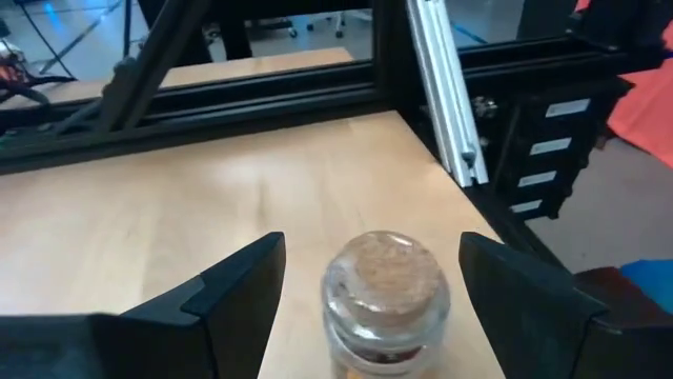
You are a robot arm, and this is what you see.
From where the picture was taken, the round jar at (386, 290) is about 3.7 inches away.
